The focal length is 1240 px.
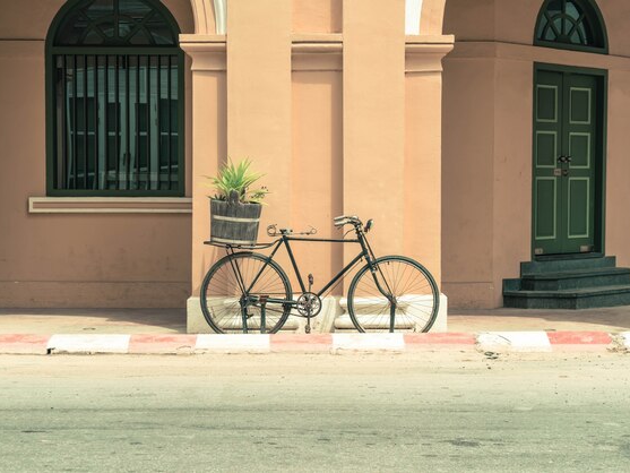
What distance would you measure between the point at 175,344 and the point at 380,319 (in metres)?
1.92

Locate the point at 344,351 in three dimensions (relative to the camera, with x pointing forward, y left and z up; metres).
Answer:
(10.30, -0.24, -0.95)

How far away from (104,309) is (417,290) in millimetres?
3729

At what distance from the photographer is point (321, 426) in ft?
23.9

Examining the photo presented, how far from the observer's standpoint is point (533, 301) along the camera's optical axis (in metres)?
13.7

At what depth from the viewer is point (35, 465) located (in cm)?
632

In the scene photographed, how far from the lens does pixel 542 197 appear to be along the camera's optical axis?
14.3 meters

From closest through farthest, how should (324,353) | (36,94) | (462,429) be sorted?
(462,429) < (324,353) < (36,94)

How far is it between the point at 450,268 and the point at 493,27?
2.68m

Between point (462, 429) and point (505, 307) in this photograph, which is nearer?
point (462, 429)

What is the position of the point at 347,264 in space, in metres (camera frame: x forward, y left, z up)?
(11.21, -0.30, -0.25)

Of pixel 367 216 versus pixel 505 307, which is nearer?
pixel 367 216

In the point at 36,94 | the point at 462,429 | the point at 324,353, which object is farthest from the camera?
the point at 36,94

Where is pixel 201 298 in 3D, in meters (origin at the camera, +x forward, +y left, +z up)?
(10.94, 1.00, -0.54)

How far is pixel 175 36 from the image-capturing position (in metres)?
13.3

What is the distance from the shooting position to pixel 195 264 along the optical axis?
36.9 ft

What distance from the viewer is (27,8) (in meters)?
13.3

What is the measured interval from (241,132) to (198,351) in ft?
6.87

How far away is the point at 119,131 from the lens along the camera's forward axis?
13.5 m

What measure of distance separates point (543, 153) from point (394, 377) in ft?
19.6

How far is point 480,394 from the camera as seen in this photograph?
8313 mm

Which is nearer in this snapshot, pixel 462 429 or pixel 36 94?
pixel 462 429

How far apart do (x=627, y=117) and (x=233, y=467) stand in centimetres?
991
